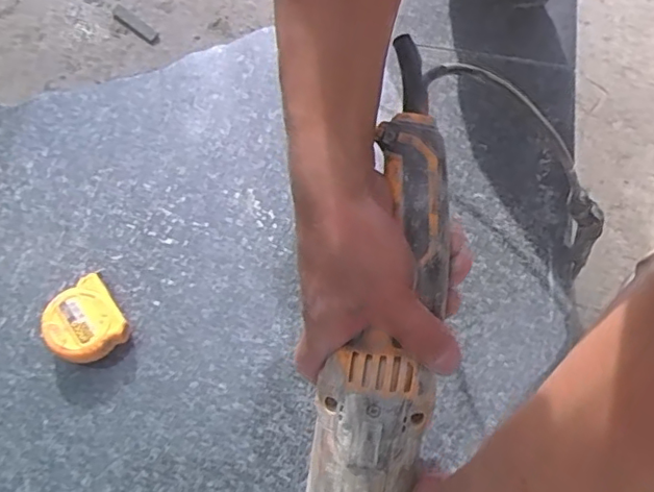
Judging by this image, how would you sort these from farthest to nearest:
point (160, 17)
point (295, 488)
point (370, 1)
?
point (160, 17) > point (295, 488) > point (370, 1)

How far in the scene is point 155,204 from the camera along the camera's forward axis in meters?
0.523

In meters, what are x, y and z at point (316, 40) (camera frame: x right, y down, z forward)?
(-0.005, -0.097, 0.280)

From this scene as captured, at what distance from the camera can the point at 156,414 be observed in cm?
46.2

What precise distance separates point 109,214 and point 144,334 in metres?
0.114

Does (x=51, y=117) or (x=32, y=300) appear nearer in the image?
(x=32, y=300)

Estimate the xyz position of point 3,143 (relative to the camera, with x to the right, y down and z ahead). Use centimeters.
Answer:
(-29.5, -9.4, 53.9)

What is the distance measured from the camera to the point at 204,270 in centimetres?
50.4

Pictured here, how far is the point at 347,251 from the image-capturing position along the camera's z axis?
0.291 metres

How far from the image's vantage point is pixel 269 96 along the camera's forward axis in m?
0.561

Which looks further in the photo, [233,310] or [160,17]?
[160,17]

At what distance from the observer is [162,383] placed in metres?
0.472

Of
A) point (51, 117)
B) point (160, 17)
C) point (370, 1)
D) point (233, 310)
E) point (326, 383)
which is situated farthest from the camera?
point (160, 17)

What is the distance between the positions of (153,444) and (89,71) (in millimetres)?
629

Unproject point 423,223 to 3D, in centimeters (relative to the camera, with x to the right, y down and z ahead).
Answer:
(5.2, -1.2, 31.9)

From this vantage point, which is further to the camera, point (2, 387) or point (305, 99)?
point (2, 387)

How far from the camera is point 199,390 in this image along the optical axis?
18.49 inches

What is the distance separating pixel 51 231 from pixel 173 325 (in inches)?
5.46

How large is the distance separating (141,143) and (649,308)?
451 millimetres

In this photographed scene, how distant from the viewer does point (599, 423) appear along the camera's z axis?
0.735 ft

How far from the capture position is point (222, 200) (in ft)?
1.731

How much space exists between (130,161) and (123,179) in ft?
0.063

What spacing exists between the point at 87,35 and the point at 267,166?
1.717 ft
